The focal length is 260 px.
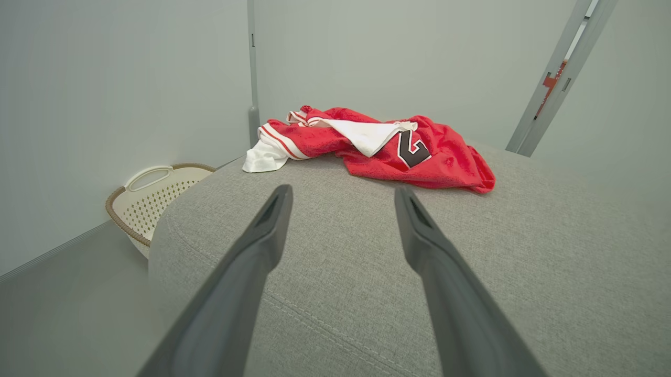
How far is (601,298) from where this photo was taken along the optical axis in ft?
0.74

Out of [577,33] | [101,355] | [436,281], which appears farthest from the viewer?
[577,33]

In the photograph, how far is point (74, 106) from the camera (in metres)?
0.47

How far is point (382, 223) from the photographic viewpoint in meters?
0.28

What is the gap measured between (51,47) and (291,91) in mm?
718

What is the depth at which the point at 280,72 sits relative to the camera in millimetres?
1024

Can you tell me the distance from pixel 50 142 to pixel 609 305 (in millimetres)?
845

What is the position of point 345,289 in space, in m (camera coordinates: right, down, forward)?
(0.010, 0.097, 0.227)

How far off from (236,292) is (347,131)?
0.30 m

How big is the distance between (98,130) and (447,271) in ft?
2.31

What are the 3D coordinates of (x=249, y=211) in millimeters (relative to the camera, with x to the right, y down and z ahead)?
(-95, 35, 285)

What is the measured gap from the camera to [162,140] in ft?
2.14

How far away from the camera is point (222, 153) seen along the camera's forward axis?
0.84 m

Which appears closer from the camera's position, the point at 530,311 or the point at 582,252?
the point at 530,311

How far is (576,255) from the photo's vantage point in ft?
0.86

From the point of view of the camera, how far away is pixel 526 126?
75.0cm

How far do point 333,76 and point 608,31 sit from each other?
0.76m

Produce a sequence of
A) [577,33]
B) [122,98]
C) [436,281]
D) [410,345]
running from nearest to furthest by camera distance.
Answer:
[436,281] → [410,345] → [122,98] → [577,33]

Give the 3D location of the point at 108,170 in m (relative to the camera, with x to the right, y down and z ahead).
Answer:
(-0.513, -0.022, 0.566)

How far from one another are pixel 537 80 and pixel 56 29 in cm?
107.4

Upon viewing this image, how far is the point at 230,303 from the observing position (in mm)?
63

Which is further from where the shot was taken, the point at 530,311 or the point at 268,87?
the point at 268,87

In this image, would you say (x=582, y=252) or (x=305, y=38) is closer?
(x=582, y=252)
